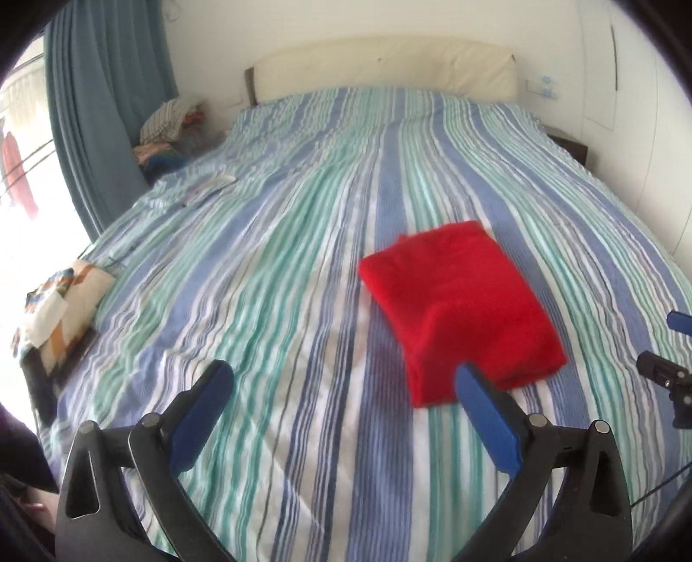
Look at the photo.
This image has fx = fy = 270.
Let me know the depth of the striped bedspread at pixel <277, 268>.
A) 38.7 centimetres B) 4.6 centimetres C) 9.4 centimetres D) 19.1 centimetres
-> A) 38.7 centimetres
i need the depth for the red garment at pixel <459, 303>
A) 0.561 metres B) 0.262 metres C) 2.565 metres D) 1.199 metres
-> B) 0.262 metres
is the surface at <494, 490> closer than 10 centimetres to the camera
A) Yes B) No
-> B) No
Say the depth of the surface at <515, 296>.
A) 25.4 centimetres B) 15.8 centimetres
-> A) 25.4 centimetres
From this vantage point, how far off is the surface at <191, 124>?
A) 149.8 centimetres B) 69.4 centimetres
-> A) 149.8 centimetres
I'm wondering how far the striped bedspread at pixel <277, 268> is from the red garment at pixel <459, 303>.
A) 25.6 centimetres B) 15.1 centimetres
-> A) 25.6 centimetres
